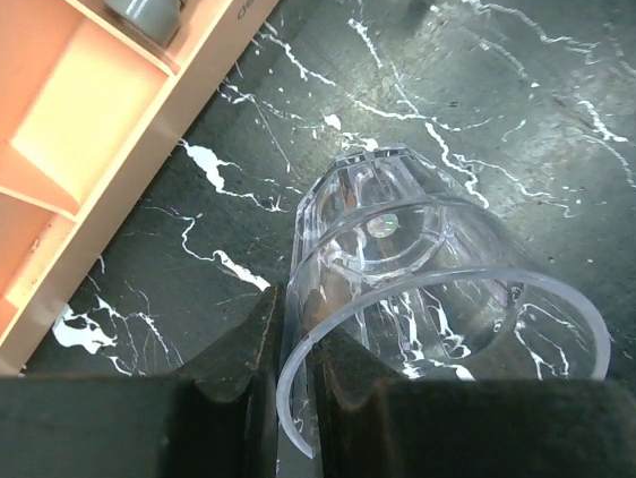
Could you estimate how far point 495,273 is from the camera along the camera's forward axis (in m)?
0.11

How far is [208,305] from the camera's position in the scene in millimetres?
241

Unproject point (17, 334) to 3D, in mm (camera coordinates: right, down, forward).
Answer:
(-155, 49, 219)

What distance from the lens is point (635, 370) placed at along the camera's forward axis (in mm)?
225

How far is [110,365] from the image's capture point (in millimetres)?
252

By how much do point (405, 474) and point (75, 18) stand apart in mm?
232

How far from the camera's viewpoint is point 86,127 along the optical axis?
20.7cm

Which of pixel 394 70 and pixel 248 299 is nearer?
pixel 394 70

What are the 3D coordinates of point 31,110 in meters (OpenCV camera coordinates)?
(-0.139, -0.062, 0.207)

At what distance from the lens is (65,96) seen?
205 millimetres

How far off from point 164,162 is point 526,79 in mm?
183

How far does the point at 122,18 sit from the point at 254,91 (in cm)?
6.7

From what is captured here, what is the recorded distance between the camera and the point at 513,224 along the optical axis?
22.0 cm

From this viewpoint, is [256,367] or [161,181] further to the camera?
[161,181]

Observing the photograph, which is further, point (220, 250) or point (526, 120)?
point (220, 250)

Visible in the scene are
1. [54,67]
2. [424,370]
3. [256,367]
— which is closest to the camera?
[256,367]

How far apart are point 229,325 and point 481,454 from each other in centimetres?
22.2

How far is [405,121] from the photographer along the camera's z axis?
21.9 cm

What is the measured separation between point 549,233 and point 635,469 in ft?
0.69

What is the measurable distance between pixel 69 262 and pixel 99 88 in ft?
0.28

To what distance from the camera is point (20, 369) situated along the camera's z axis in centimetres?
25.7

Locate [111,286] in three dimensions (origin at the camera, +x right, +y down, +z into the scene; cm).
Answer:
(-11.7, 2.7, 24.5)

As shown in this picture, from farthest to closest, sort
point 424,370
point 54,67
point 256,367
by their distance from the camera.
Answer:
1. point 54,67
2. point 424,370
3. point 256,367
